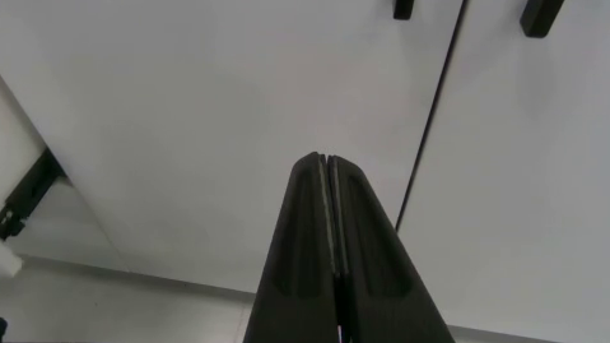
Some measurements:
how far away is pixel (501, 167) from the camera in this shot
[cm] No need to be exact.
about 35 centimetres
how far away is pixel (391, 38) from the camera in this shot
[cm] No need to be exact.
about 28 centimetres
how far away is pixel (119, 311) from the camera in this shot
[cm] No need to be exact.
about 71 centimetres
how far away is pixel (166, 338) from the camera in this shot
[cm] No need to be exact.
about 69 centimetres
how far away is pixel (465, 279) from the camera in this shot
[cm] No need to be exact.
about 50 centimetres
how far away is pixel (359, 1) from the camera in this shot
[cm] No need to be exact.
about 27 centimetres
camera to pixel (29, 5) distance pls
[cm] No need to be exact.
about 31 centimetres
